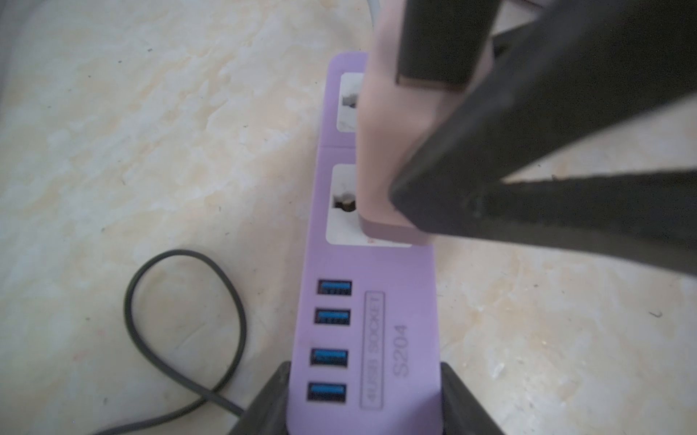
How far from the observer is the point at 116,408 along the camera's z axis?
97 millimetres

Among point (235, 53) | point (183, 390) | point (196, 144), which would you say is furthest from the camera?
point (235, 53)

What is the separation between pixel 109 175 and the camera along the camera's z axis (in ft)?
0.46

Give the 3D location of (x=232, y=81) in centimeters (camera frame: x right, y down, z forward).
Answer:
(-8.2, -9.1, 16.9)

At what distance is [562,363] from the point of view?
10.1cm

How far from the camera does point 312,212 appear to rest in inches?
3.62

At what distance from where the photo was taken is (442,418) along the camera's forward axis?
70 mm

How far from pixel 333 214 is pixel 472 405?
0.222 ft

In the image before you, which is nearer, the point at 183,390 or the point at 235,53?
the point at 183,390

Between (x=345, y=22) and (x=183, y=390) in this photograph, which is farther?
(x=345, y=22)

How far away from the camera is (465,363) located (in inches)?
3.99

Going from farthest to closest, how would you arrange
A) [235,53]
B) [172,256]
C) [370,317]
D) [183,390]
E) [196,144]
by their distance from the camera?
[235,53]
[196,144]
[172,256]
[183,390]
[370,317]

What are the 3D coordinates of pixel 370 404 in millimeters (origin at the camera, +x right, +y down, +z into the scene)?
(6, 49, 70)

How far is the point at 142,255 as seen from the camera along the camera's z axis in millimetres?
121

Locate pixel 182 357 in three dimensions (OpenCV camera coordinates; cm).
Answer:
(-7.2, 5.4, 10.4)

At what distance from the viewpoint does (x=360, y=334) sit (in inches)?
2.97

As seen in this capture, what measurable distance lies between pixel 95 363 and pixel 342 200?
0.406 feet

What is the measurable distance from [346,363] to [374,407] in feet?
0.04

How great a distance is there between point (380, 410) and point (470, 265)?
75mm

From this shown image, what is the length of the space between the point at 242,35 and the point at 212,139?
97 millimetres

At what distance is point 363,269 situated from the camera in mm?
83

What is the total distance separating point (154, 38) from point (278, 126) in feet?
0.45

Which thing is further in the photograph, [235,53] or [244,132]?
[235,53]
